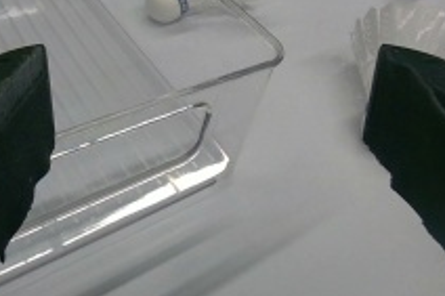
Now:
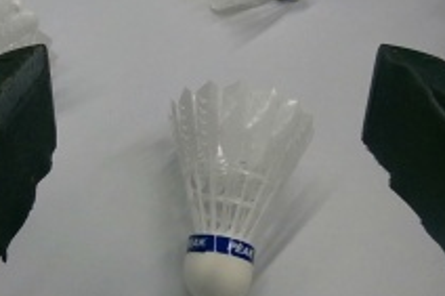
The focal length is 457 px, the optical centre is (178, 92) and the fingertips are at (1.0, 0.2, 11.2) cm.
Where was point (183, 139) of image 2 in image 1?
[366, 42]
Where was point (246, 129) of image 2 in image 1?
[417, 35]
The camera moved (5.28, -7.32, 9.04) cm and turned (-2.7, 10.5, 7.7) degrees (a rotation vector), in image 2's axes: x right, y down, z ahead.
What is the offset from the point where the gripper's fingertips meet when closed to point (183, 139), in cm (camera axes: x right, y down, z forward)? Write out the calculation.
Same point in image 1: (366, 42)
Lens distortion: small
With the camera's turn undone = (366, 42) rotated by (2.7, -10.5, -7.7) degrees = (266, 5)
Parallax in y = 5 − 139 = -134 px
Pixels from centre = 5 − 92 = -87 px
Depth = (focal length × move down − pixels from centre × move ahead) ÷ parallax = (457 × (-7.32) − (-87) × 9.04) ÷ (-134) = (-3345.24 − (-786.48)) ÷ (-134) = -2558.76 ÷ (-134) = 19.1 cm
Right of the camera = (x − centre x) × depth ÷ focal length = (183 − 178) × 19.1 ÷ 457 = 0.2 cm
Down from the camera = (y − centre y) × depth ÷ focal length = (139 − 92) × 19.1 ÷ 457 = 2.0 cm
From the fingertips = (right, down, depth) − fingertips = (0.2, 2.0, 19.1) − (1.0, 0.2, 11.2) = (-0.8, 1.8, 7.9) cm
Between the fingers? no
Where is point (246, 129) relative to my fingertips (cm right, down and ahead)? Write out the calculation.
Same point in image 1: (417, 35)
Lens distortion: small
With the camera's turn undone = (417, 35) rotated by (2.7, -10.5, -7.7) degrees = (310, -6)
Parallax in y = -6 − 129 = -135 px
Pixels from centre = -6 − 92 = -98 px
Depth = (focal length × move down − pixels from centre × move ahead) ÷ parallax = (457 × (-7.32) − (-98) × 9.04) ÷ (-135) = (-3345.24 − (-885.92)) ÷ (-135) = -2459.32 ÷ (-135) = 18.2 cm
Right of the camera = (x − centre x) × depth ÷ focal length = (246 − 178) × 18.2 ÷ 457 = 2.7 cm
Down from the camera = (y − centre y) × depth ÷ focal length = (129 − 92) × 18.2 ÷ 457 = 1.5 cm
From the fingertips = (right, down, depth) − fingertips = (2.7, 1.5, 18.2) − (1.0, 0.2, 11.2) = (1.7, 1.3, 7.0) cm
Between the fingers? no
